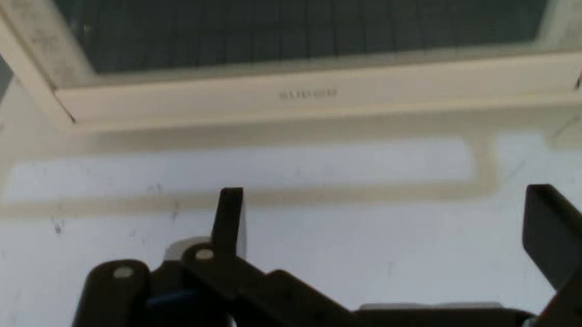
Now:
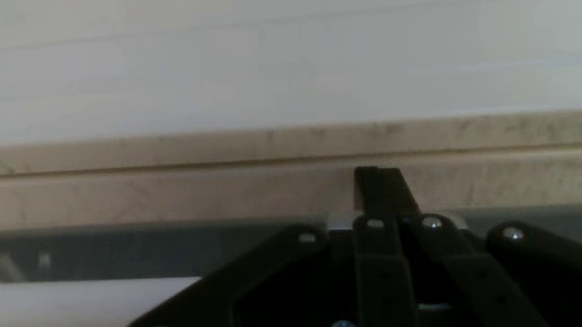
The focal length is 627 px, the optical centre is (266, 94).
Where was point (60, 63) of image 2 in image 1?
out of view
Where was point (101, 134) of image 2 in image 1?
out of view
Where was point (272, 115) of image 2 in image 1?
out of view
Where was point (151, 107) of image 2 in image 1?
out of view
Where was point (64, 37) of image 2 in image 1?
out of view
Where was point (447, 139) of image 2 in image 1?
out of view
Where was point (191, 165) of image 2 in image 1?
out of view
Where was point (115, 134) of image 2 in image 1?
out of view
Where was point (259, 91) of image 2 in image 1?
out of view
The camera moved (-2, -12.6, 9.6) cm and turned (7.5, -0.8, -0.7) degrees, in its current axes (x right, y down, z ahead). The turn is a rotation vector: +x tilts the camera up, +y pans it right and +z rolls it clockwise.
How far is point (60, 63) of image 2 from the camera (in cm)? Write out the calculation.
Match in image 1: out of view, so can't triangulate
Depth ≈ 24.1 cm
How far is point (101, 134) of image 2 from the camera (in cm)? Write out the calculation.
Match in image 1: out of view, so can't triangulate
Depth ≈ 21.2 cm
